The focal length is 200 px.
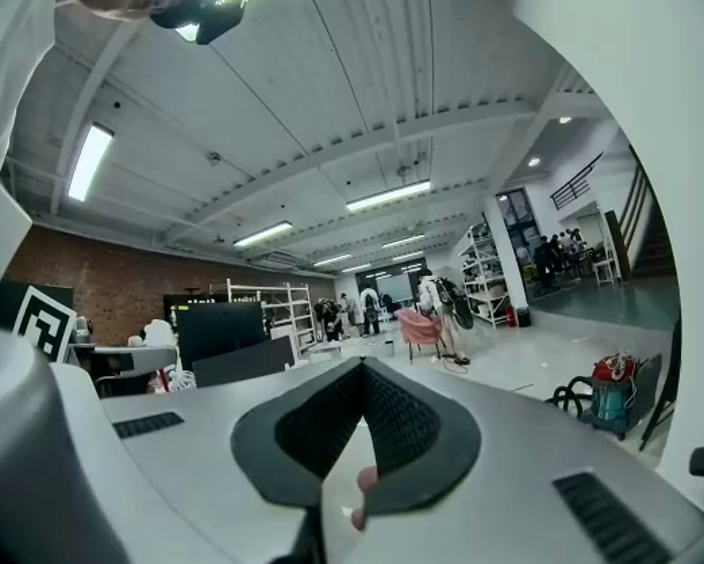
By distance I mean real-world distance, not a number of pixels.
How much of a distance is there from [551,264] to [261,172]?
242.93 inches

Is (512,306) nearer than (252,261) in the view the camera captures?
Yes

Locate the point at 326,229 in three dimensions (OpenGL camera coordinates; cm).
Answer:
(-55.5, 111.4, -421.1)

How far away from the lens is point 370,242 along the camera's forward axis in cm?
533.2

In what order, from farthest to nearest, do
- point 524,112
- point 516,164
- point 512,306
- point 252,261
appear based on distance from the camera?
point 252,261 → point 512,306 → point 516,164 → point 524,112

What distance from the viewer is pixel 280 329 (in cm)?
150.5

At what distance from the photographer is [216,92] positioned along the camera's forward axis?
104.9 centimetres

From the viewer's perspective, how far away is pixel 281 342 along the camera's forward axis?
143.6 centimetres

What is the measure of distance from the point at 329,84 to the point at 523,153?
2.753 m

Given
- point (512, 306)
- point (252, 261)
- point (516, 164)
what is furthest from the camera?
point (252, 261)

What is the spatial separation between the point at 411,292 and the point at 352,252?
6.776 ft

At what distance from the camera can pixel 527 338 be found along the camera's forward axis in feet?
8.272

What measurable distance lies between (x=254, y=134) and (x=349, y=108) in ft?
3.169

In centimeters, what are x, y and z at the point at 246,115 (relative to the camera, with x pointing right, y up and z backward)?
(-97.3, 144.4, -135.8)

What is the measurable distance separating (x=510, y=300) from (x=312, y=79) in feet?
16.091

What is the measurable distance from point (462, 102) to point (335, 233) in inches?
144.18

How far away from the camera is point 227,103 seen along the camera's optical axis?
1180 millimetres

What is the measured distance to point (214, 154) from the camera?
169.6 cm

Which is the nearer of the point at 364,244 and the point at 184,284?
the point at 184,284

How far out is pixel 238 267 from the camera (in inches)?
190.91

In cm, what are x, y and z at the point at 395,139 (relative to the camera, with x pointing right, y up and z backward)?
(42.3, 141.3, -171.2)

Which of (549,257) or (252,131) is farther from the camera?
(549,257)

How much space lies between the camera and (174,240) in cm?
290.7
